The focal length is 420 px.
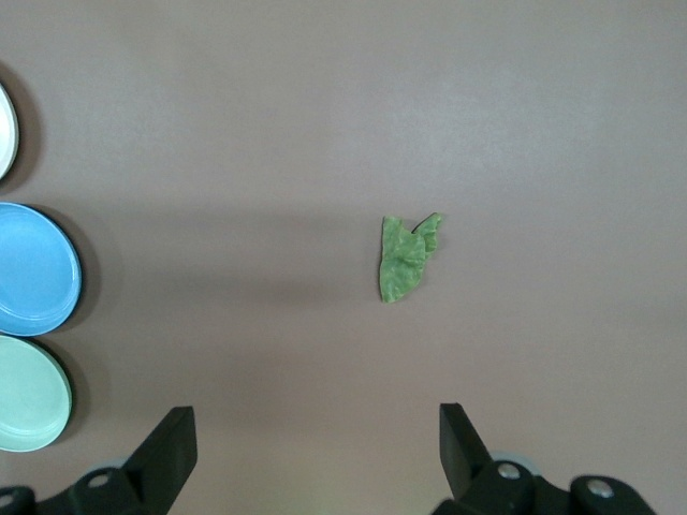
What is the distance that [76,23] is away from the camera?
21.33 inches

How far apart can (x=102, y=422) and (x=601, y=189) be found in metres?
0.812

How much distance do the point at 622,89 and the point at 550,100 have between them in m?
0.085

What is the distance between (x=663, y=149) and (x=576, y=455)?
0.441 m

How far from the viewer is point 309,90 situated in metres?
0.535

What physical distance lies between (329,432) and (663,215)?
1.809ft

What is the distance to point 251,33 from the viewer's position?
1.727 feet

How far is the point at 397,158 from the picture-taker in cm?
54.3

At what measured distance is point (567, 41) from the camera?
49.8 centimetres

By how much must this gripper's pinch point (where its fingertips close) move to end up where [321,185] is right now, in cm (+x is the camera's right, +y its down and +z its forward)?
(-2.2, -15.9, 39.4)

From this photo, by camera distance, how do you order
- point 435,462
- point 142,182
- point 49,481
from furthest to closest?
point 49,481 → point 435,462 → point 142,182

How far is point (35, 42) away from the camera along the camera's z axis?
1.808 feet

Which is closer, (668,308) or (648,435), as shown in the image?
(668,308)

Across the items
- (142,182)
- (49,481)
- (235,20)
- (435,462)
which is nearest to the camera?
(235,20)

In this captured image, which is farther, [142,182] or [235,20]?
[142,182]

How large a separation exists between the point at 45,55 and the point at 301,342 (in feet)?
1.718

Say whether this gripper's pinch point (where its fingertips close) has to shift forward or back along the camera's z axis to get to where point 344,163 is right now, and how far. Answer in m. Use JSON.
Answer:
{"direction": "forward", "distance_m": 0.386}

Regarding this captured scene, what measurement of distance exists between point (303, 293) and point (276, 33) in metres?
0.343

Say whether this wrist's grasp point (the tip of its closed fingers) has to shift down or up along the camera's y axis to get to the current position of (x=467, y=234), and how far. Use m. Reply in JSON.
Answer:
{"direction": "up", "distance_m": 0.093}

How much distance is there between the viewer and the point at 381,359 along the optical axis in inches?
23.67

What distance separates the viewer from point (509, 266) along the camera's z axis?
1.835ft

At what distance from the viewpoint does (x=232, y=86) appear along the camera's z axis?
0.541 meters

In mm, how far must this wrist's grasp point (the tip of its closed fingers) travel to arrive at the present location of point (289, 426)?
517

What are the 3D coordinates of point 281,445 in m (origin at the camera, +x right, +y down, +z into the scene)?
(-0.100, 0.291, 0.644)

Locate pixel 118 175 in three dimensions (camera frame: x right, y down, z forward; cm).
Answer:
(-31.9, -11.7, 57.8)

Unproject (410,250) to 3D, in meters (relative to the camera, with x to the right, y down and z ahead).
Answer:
(0.085, -0.011, 0.546)

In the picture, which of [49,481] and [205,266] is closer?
[205,266]
